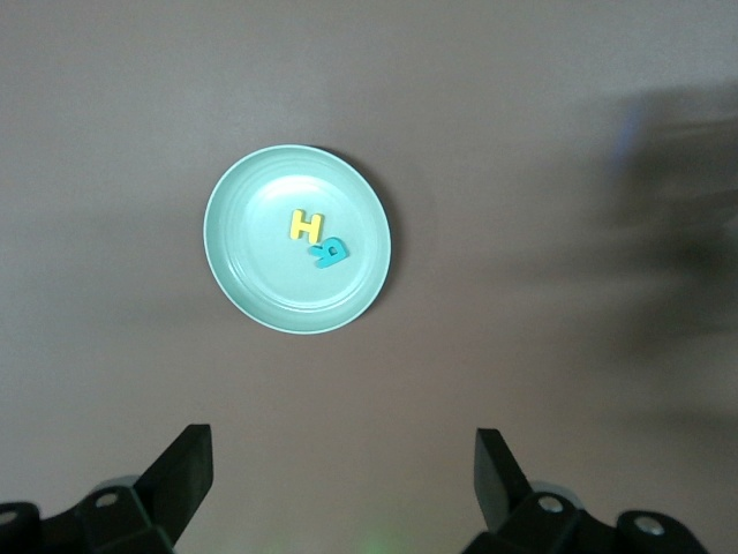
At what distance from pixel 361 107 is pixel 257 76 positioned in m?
0.108

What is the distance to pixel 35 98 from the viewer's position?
1.559ft

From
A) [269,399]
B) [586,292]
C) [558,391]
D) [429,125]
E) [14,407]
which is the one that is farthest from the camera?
[14,407]

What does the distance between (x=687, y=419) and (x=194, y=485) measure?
546mm

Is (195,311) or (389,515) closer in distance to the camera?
(195,311)

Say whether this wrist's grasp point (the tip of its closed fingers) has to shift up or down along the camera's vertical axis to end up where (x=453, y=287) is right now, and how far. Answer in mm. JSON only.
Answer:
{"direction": "up", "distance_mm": 56}

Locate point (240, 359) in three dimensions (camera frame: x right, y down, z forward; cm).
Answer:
(-16.0, 9.4, 54.1)

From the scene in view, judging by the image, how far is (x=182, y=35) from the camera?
1.436ft

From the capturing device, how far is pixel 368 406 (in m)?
0.538

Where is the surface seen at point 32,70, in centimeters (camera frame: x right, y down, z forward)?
(-35.7, -22.1, 46.7)

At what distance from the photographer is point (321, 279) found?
1.609ft

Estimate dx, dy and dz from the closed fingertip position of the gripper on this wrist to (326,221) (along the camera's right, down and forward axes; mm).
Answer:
(-38, -126, 306)

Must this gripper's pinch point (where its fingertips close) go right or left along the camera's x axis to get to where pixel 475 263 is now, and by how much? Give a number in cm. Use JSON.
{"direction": "right", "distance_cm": 11.8}

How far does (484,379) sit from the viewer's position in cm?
50.7

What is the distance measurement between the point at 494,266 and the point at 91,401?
544mm

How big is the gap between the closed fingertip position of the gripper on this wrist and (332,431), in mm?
411

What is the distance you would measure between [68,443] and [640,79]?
2.658 feet

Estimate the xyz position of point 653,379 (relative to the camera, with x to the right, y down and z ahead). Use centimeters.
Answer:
(30.6, 10.6, 48.3)

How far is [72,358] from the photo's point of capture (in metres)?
0.572

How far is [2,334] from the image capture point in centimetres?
57.4

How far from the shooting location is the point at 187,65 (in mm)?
446

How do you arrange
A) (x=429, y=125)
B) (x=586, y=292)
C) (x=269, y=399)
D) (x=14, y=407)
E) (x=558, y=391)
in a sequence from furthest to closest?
(x=14, y=407), (x=269, y=399), (x=558, y=391), (x=586, y=292), (x=429, y=125)

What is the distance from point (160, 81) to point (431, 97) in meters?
0.276

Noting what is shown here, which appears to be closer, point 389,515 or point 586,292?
point 586,292

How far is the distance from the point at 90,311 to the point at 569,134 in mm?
576

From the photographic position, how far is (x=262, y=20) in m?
0.425

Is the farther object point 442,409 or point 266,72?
point 442,409
